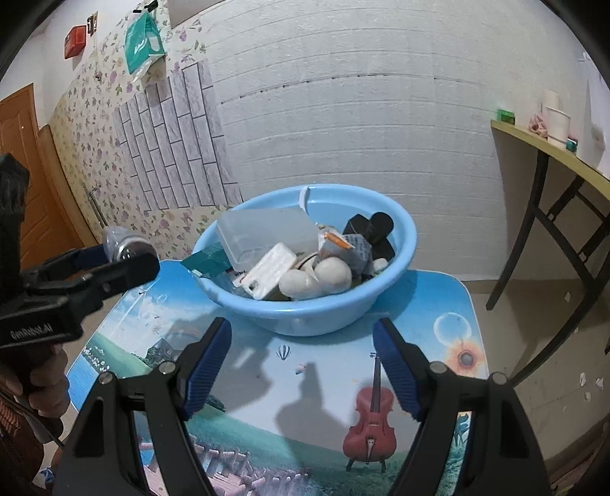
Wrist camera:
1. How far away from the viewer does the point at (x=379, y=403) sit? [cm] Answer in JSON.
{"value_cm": 17.5}
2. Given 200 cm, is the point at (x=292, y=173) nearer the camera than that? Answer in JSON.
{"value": true}
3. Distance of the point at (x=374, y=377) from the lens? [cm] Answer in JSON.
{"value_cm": 19.8}
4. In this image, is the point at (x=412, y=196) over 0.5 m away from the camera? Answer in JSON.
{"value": true}
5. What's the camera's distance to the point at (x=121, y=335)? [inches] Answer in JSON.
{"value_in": 11.0}
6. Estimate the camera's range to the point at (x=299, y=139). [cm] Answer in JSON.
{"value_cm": 66.9}
